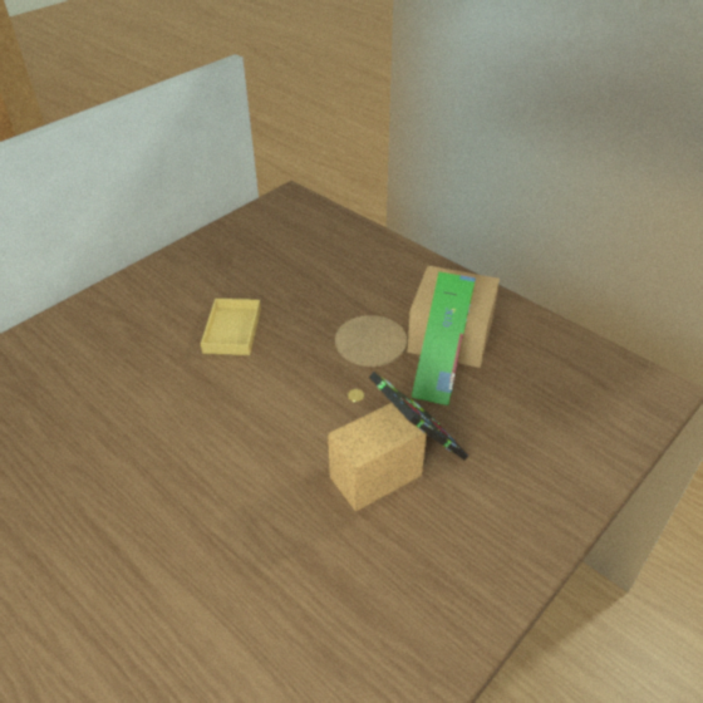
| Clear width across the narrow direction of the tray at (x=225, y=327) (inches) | 2 inches |
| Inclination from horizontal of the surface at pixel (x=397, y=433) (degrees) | 0 degrees |
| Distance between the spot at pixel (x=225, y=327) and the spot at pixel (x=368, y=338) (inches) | 8 inches |
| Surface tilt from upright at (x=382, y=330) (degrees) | 90 degrees |
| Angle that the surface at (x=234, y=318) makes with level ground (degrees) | 0 degrees |
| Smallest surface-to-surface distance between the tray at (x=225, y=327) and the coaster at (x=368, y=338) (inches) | 4 inches |
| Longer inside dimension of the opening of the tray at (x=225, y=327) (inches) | 4 inches |
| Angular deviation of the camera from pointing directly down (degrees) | 46 degrees |
